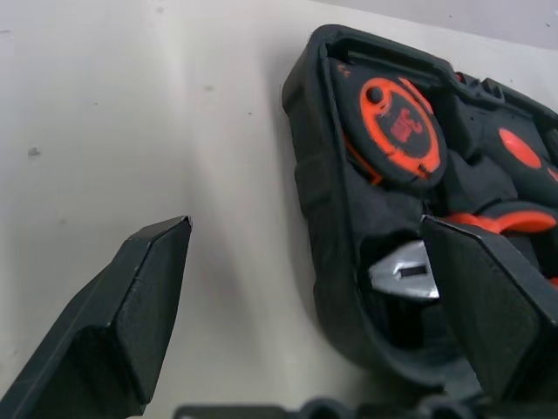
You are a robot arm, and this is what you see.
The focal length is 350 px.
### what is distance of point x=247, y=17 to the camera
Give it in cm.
16.0 centimeters

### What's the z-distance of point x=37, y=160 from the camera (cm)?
10.0 centimeters

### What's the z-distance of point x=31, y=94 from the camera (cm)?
10.6 centimeters

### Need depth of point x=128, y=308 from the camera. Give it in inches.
2.4 inches

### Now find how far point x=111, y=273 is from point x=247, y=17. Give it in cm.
13.9 centimeters

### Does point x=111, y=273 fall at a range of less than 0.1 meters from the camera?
yep

